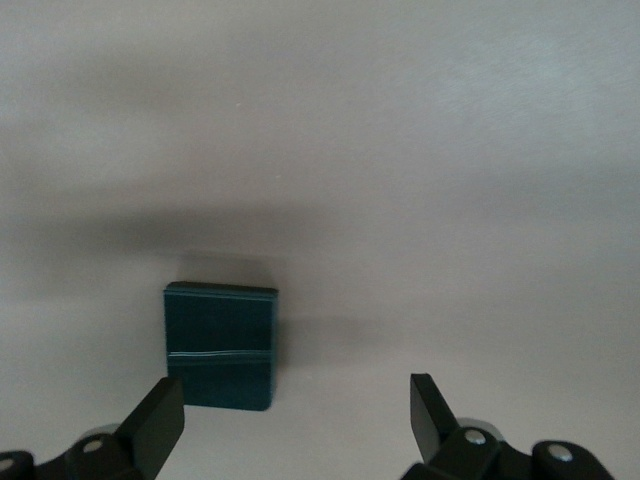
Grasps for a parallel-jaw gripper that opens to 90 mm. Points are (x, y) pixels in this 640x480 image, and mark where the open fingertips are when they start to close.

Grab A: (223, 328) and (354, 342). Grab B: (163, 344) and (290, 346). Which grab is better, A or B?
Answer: B

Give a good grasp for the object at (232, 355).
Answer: [[161, 337], [292, 348]]

